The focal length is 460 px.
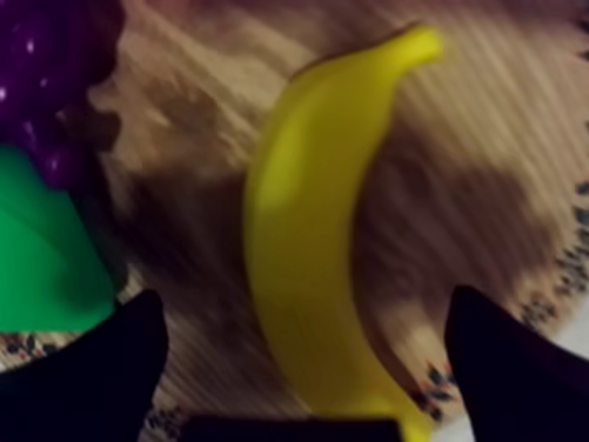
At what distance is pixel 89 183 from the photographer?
0.155 metres

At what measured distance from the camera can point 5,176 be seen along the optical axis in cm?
11.1

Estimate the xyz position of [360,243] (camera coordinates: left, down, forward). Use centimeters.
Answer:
(-2.3, 0.8, 15.8)

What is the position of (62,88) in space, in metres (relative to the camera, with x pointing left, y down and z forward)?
(0.068, -0.038, 0.117)

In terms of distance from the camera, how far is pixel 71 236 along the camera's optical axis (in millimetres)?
128

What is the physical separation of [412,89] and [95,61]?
103 millimetres

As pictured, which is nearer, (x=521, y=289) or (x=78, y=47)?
(x=78, y=47)

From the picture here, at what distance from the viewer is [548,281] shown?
6.01 inches

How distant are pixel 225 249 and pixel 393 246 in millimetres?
59

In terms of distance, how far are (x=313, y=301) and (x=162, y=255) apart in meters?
0.064

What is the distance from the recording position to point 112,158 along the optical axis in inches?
5.98

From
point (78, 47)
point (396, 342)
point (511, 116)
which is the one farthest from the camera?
point (396, 342)

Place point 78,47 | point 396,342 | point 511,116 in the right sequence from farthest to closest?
point 396,342
point 511,116
point 78,47

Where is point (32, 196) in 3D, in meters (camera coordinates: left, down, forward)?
(0.075, -0.007, 0.116)

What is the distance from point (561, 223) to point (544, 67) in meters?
0.057

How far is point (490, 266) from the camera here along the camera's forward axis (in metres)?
0.155

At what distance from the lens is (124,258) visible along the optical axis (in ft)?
0.537

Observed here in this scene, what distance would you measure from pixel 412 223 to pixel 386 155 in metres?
0.026

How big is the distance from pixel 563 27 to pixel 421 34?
0.056 meters

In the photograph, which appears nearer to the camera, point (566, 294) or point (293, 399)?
point (566, 294)

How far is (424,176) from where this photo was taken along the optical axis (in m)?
0.150

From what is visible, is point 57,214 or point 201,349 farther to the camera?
point 201,349

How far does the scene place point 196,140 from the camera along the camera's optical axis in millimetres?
150
